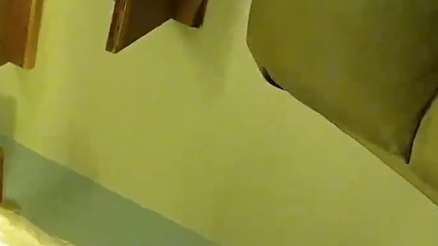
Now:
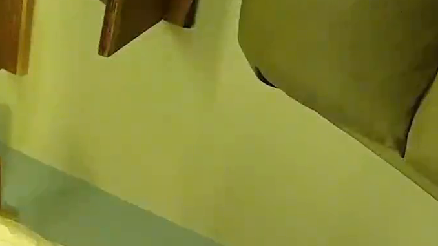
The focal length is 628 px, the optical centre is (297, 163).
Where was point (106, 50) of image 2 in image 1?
[114, 46]
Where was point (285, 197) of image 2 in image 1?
[287, 201]
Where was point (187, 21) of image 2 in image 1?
[195, 20]
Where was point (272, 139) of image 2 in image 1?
[277, 141]
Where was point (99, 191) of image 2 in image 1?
[101, 187]
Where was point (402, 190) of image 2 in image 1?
[405, 197]
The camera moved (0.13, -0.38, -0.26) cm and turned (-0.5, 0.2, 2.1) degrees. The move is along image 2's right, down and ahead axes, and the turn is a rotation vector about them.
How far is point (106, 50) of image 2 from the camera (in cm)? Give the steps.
In image 1: (114, 46)
Lens distortion: small
Corrected for the turn = (114, 46) rotated by (0.5, -0.2, -2.1) degrees = (107, 47)
Disparity in y = 47 - 50 = -3 px, too small to triangulate
Depth by eye ~ 124.5 cm
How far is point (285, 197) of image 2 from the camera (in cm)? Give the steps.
In image 1: (287, 201)
Lens distortion: small
Corrected for the turn = (287, 201) rotated by (0.5, -0.2, -2.1) degrees = (286, 196)
Disparity in x = 286 - 285 = 1 px, too small to triangulate
Depth by eye ~ 162.2 cm
